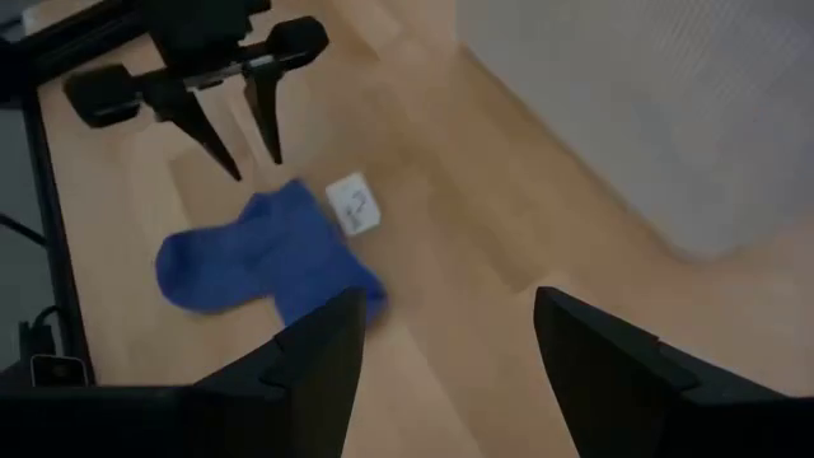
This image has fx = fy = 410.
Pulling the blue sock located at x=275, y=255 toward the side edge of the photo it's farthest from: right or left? right
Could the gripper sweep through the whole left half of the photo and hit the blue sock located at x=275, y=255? yes
